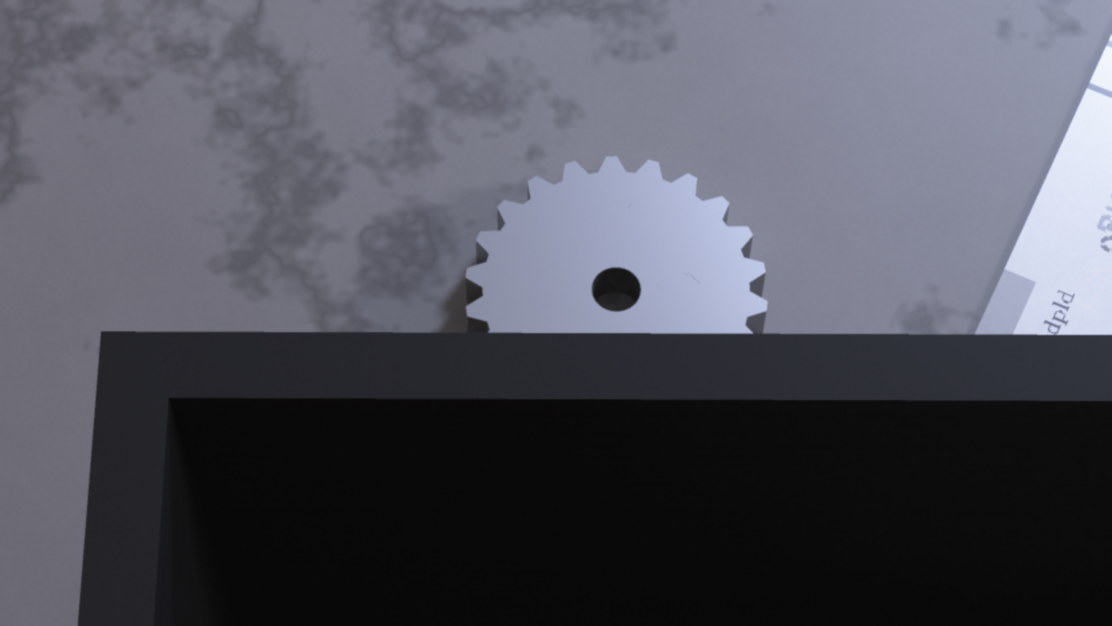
Input: Hey, which is nearer the camera, the spot at pixel (x=252, y=557) or the spot at pixel (x=739, y=305)?
Output: the spot at pixel (x=252, y=557)
Input: From the camera's point of view, is the spot at pixel (x=264, y=422) or the spot at pixel (x=276, y=69) farther away?
Output: the spot at pixel (x=276, y=69)
Input: What's the camera's distance to the spot at pixel (x=690, y=267)? A rough figure will do.
Output: 476 millimetres
Input: What's the z-distance of the spot at pixel (x=96, y=168) from the camera? A rough figure will do.
Output: 495 millimetres
Input: Distance, the spot at pixel (x=739, y=305) to the spot at pixel (x=252, y=557)? A rough figure will do.
Output: 113 millimetres
Input: Tell me how far into the scene the spot at pixel (x=135, y=510) sits, measured from the camera. A rough figure will do.
Output: 339 millimetres
